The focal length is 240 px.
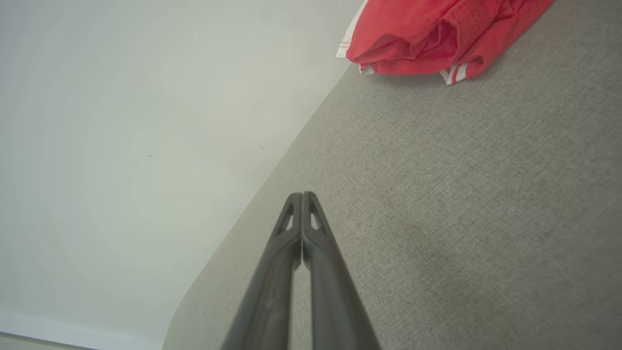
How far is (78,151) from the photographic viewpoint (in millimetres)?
562

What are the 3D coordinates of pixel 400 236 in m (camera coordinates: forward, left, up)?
(0.172, -0.066, -0.043)

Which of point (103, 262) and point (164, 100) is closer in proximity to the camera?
point (164, 100)

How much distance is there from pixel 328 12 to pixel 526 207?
1.674 feet

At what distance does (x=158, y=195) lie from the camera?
0.663m

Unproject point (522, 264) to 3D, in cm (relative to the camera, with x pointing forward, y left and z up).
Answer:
(11.6, -10.8, -4.4)

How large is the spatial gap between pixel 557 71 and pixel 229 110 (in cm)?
55.4

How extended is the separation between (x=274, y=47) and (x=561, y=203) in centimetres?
52.7

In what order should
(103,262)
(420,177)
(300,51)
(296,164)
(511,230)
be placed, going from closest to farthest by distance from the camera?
(511,230) < (420,177) < (296,164) < (300,51) < (103,262)

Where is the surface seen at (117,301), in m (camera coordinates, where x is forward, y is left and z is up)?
(0.864, 0.707, -0.462)

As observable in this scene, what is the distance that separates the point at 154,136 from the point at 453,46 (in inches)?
24.56

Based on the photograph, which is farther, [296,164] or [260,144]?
[260,144]

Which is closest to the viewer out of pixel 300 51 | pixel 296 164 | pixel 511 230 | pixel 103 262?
pixel 511 230

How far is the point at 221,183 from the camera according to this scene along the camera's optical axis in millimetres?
671

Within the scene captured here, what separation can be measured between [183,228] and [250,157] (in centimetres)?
32.8

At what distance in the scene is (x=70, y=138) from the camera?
21.30 inches

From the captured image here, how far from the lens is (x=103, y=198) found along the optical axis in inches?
25.26

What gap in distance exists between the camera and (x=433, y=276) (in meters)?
0.144

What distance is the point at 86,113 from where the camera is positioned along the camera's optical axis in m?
0.519

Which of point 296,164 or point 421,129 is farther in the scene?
point 296,164

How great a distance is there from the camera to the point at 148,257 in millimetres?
779

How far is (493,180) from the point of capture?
0.468 feet

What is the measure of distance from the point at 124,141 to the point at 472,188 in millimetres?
694
